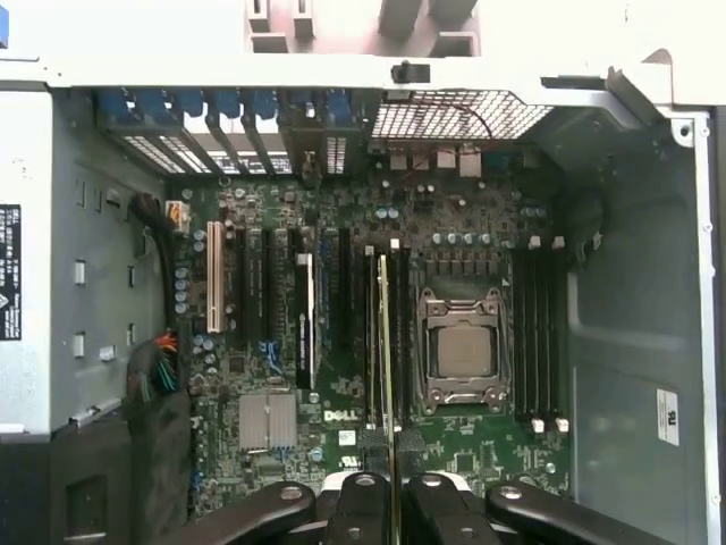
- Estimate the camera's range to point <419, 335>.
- Somewhere near 36 centimetres.
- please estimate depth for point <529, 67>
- Depth: 24 centimetres.
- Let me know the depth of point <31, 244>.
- Approximately 21 centimetres.
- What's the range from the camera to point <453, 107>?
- About 28 centimetres.
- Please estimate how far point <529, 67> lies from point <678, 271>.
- I get 14 centimetres.
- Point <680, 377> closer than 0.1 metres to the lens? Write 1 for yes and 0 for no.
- 0
